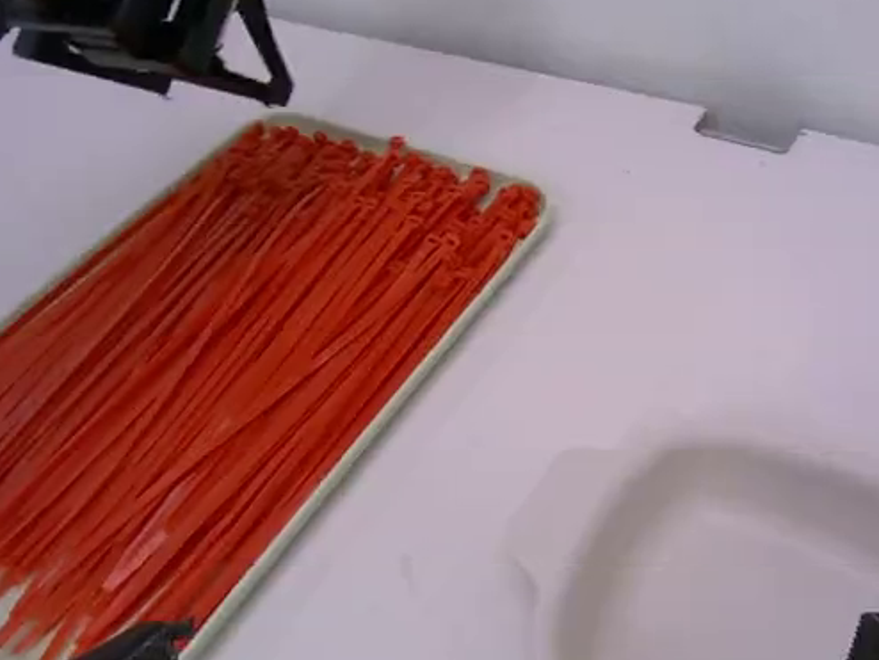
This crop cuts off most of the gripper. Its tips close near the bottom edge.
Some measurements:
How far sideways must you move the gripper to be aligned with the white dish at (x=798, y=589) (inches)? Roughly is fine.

4 in right

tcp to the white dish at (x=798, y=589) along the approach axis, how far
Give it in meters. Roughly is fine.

0.15 m

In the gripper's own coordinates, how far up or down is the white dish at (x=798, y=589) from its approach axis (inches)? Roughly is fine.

5 in down

